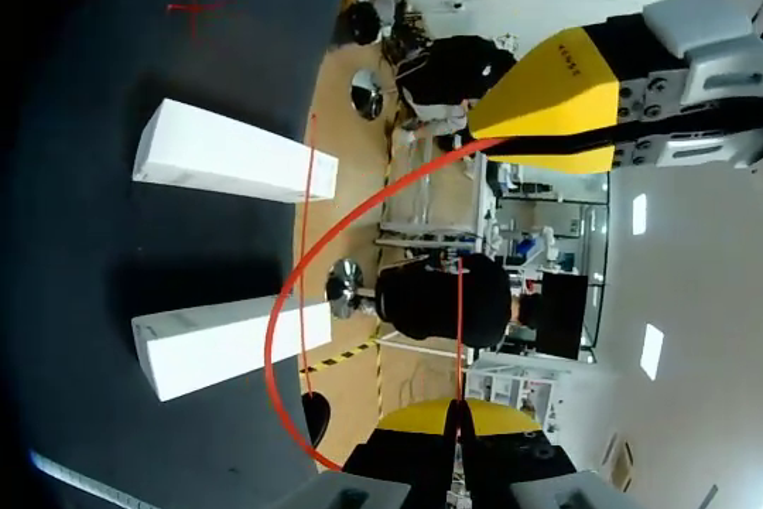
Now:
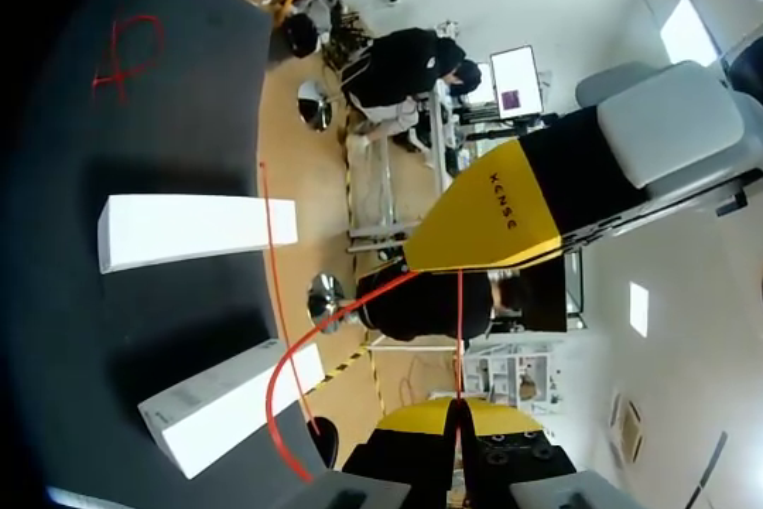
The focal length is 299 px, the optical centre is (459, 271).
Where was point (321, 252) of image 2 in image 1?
[349, 237]
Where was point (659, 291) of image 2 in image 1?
[670, 334]
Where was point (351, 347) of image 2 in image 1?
[360, 336]
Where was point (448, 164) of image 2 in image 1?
[488, 174]
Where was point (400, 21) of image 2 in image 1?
[461, 28]
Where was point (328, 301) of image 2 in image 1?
[346, 287]
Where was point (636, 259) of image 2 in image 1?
[657, 301]
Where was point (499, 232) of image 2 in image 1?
[564, 90]
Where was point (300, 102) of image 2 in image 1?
[353, 89]
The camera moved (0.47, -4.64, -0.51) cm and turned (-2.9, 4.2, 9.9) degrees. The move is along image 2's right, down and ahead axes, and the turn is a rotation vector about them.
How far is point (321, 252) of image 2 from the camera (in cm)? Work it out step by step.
Match in image 1: (349, 237)
Lens distortion: too large to triangulate
Depth by eye ≈ 169.4 cm
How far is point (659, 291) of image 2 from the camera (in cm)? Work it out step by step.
Match in image 1: (670, 334)
Lens distortion: too large to triangulate
Depth by eye ≈ 262.5 cm
